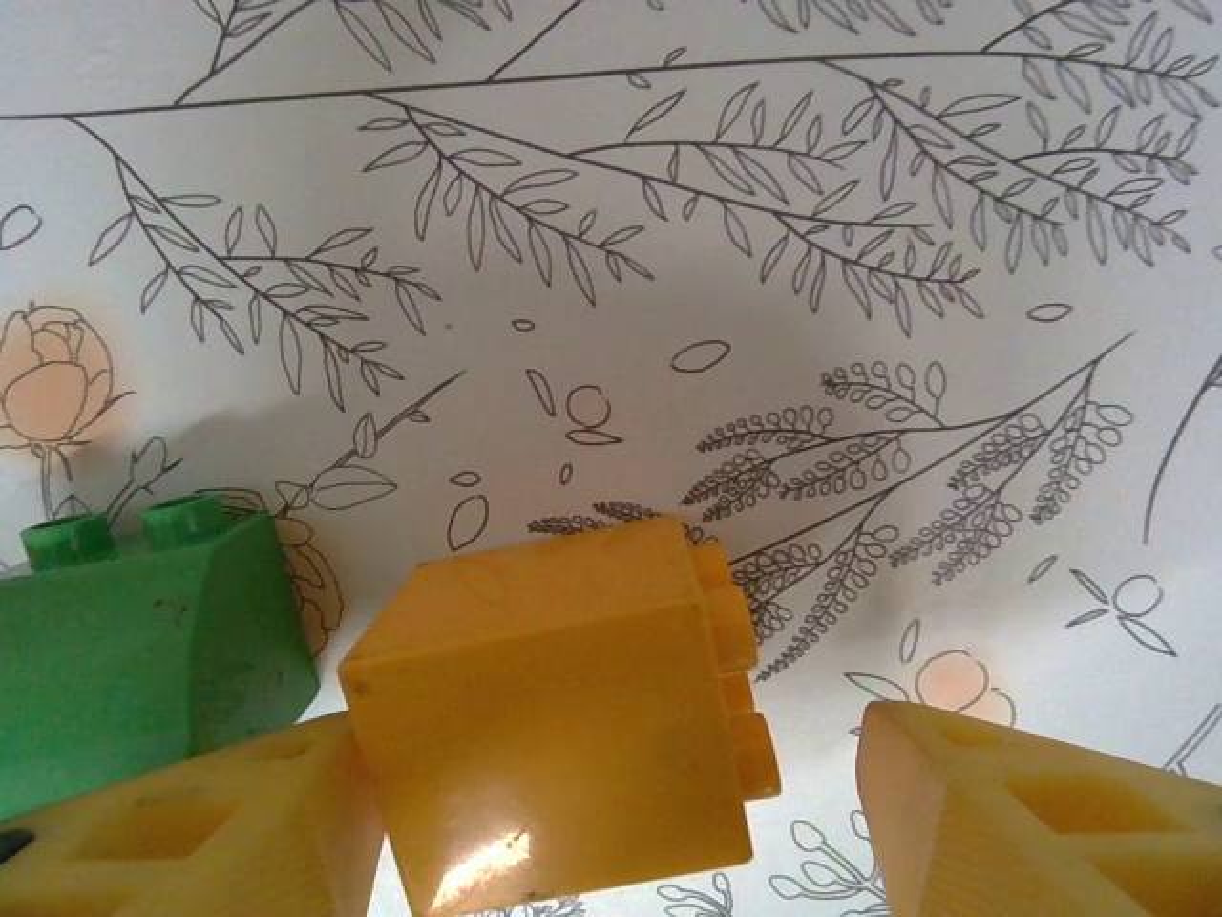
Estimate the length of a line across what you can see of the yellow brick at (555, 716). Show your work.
Real size ≈ 4.5 cm
Endpoints: (361, 752), (748, 682)
Apparent size = √((748 − 361)² + (752 − 682)²) = 393 px
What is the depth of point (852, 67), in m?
0.094
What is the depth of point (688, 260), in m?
0.098
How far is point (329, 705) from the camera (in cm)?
11.1
